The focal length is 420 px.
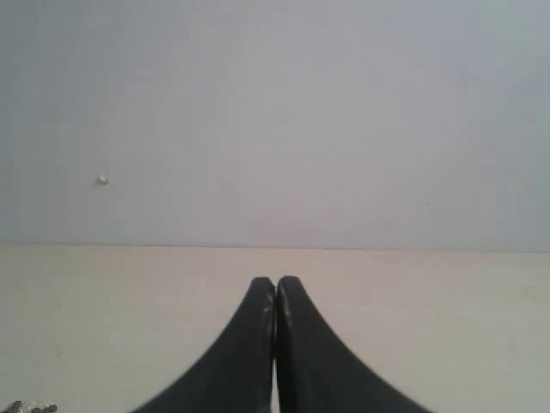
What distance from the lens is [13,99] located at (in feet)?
2.303

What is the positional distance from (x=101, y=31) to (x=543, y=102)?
25.05 inches

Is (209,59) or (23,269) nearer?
(209,59)

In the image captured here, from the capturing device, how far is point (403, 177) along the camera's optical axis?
25.32 inches

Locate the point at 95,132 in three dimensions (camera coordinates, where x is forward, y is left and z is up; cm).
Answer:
(69.9, 29.1, 9.5)

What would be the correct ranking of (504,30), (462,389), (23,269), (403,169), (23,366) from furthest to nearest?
(23,269) > (403,169) > (504,30) > (23,366) > (462,389)

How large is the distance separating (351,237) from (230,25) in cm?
37.3

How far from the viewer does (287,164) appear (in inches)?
26.16

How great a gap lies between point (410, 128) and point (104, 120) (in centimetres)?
47.8

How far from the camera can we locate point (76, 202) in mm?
749

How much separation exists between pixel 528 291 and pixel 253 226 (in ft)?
1.322

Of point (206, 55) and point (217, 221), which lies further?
point (217, 221)

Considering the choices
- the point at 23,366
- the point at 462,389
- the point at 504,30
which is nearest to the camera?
the point at 462,389

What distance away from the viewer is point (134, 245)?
762 mm

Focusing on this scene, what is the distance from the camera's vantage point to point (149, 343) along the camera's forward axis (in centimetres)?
50.4

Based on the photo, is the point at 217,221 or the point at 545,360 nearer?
the point at 545,360

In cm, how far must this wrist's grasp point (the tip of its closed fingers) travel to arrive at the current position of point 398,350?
39.7

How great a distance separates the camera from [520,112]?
587 millimetres

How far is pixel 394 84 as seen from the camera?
23.62 inches

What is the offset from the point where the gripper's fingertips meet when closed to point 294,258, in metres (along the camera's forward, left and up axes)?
(0.557, -0.032, -0.076)

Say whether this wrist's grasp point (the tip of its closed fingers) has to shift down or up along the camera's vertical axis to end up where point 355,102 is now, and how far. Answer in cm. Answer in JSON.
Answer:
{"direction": "up", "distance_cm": 16.0}

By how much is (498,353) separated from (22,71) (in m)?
0.768

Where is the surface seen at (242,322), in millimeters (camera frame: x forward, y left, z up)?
(90, 7, -28)

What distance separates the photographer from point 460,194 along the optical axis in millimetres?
638

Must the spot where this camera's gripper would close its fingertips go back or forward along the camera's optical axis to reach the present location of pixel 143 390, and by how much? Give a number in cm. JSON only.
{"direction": "forward", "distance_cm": 31.5}

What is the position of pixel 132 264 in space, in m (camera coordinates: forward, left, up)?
(0.693, 0.229, -0.122)

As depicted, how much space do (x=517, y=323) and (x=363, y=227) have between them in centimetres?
25.0
